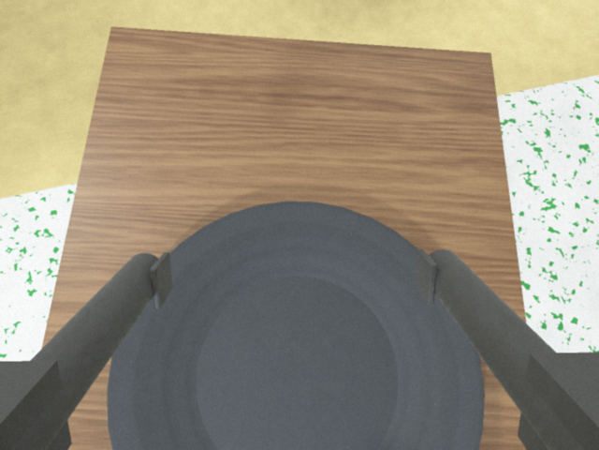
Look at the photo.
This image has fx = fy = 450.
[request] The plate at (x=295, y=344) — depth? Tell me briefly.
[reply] Maybe 29.4 cm.
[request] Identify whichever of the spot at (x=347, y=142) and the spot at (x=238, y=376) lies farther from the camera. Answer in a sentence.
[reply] The spot at (x=347, y=142), it's more distant.
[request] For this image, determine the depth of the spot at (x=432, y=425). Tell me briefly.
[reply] Maybe 27.5 cm.
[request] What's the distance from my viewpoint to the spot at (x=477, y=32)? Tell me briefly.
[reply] Roughly 119.8 cm from the viewpoint.
